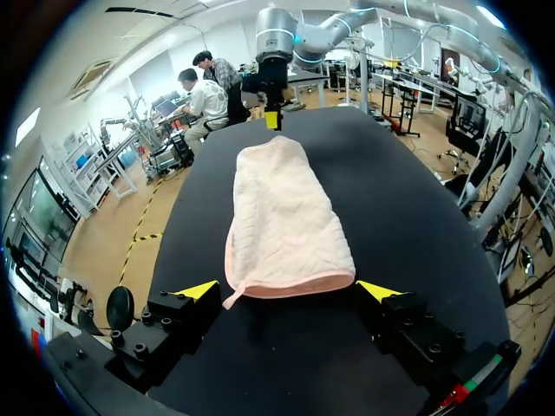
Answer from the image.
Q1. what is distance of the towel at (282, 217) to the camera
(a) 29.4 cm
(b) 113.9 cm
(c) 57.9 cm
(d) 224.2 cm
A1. a

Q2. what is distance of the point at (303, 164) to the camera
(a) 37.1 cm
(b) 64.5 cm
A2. a

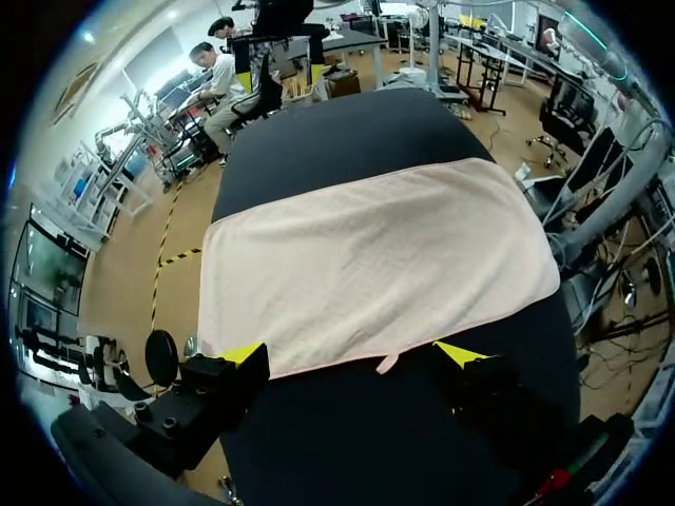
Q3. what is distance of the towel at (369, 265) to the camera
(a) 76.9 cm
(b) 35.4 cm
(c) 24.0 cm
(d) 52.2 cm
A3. b

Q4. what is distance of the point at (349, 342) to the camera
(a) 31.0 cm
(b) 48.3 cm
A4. a

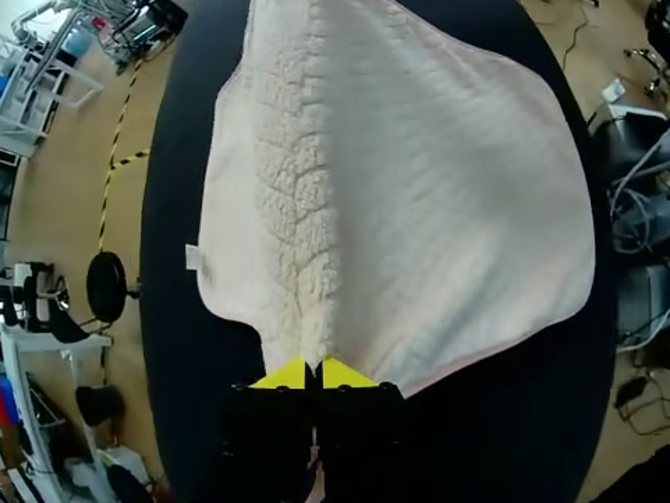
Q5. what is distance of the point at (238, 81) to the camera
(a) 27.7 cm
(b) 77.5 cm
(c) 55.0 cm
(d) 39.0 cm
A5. d

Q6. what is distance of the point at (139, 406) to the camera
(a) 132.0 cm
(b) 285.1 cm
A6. a

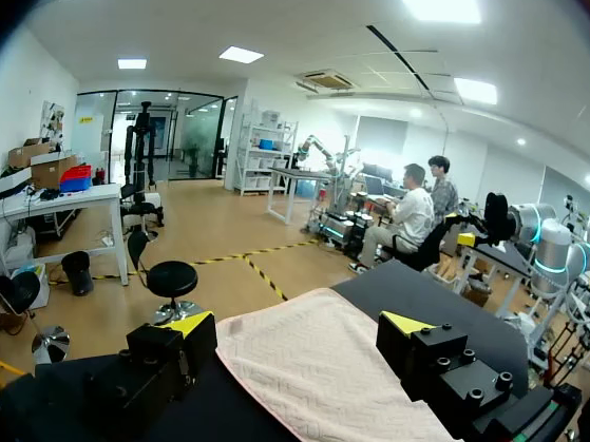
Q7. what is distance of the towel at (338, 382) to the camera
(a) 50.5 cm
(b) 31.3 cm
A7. b

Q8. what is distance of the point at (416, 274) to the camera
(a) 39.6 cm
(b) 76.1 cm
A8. b

